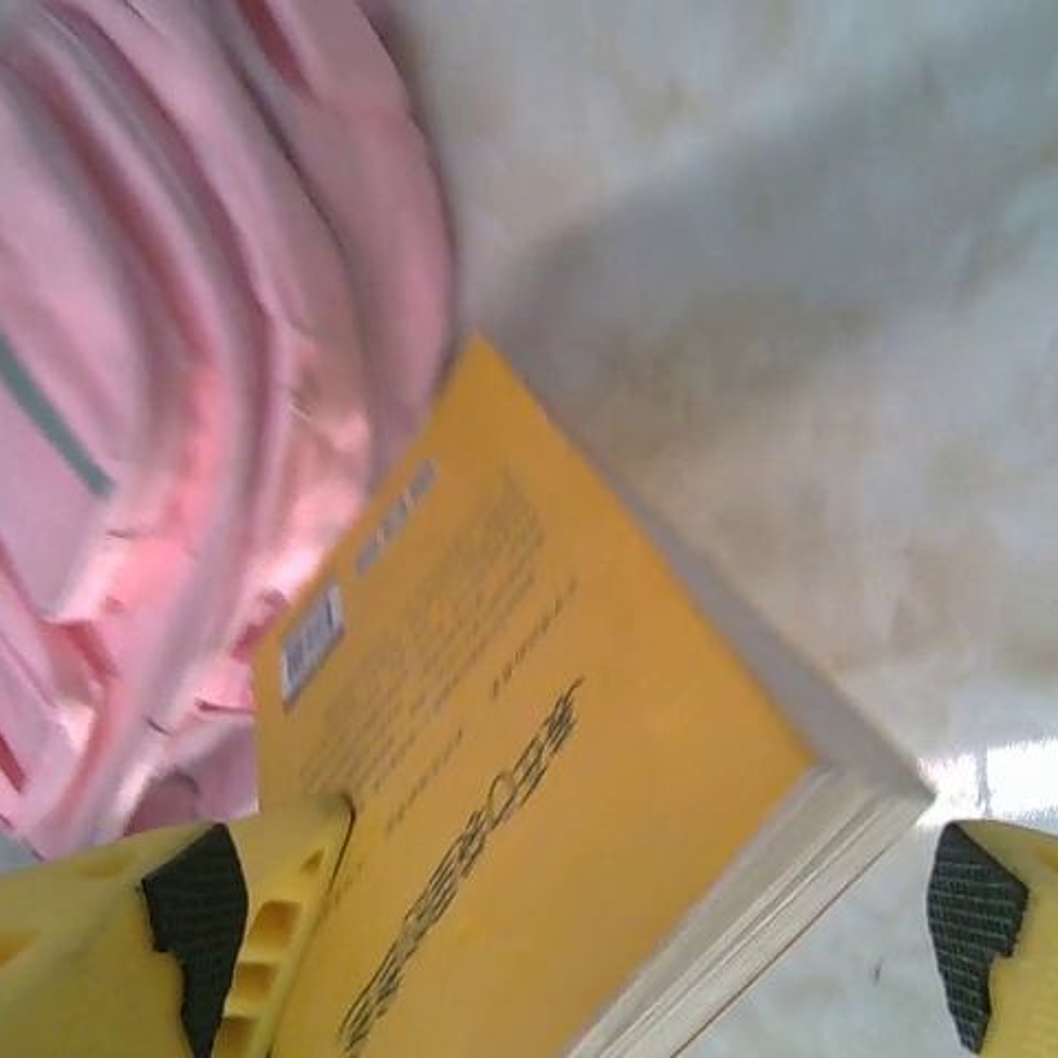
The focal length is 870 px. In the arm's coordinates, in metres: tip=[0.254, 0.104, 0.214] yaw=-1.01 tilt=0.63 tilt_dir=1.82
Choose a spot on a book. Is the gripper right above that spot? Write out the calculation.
Book: at (613, 794)
Going straight down, the gripper lands at: (746, 719)
Error right in the picture ≈ -0.022 m
Error up in the picture ≈ -0.019 m
Picture right, in the arm's axes = (cos(yaw), sin(yaw)) = (cos(-1.01), sin(-1.01)) = (0.532, -0.847)
Picture up, in the arm's axes = (-sin(yaw), cos(yaw)) = (0.847, 0.532)
Move = error right × picture right + error up × picture up = -0.022 × (0.532, -0.847) + (-0.019) × (0.847, 0.532) = (-0.028, 0.009) m
New position = tip + move = (0.254, 0.104) + (-0.028, 0.009) = (0.226, 0.113) m
Length of the move = √((-0.028)² + 0.009²) = 0.029 m
Lined up (within 0.02 m)? 0.029 ≥ 0.02, so no
